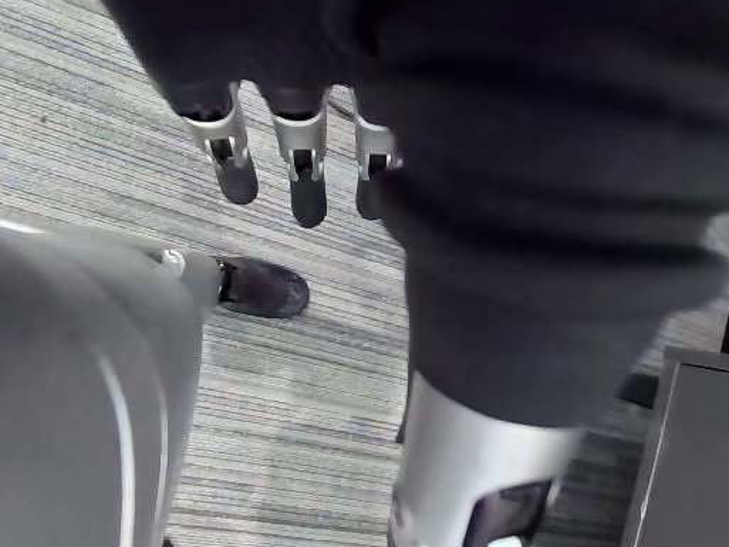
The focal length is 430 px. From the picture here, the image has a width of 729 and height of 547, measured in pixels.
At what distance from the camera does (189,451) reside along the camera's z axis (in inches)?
19.17

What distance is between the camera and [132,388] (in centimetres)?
14.0

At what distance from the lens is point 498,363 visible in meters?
0.069

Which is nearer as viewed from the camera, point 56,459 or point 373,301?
point 56,459

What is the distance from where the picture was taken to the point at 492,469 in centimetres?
7.4

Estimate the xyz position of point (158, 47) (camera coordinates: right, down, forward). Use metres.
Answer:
(-0.039, -0.043, 0.082)

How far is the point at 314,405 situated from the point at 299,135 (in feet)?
1.443

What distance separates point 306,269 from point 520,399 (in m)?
0.463

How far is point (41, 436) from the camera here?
101 mm

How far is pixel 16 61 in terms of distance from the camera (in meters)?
0.440

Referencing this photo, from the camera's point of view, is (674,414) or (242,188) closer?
(242,188)

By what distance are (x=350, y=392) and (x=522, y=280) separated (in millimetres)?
502

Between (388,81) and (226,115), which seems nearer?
(388,81)

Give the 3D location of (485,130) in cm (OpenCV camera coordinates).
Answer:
(1.5, -1.8, 5.6)

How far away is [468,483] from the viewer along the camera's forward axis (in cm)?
7.6

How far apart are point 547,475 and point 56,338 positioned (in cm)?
12.1

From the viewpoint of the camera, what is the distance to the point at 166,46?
0.081 m

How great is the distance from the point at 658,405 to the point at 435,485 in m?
0.517

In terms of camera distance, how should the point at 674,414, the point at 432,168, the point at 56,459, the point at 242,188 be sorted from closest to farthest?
the point at 432,168 → the point at 56,459 → the point at 242,188 → the point at 674,414

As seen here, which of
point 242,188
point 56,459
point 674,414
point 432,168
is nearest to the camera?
point 432,168

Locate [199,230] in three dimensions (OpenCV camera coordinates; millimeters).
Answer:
(-187, -48, 486)

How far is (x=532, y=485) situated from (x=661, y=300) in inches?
1.52

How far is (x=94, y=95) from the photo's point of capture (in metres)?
0.460
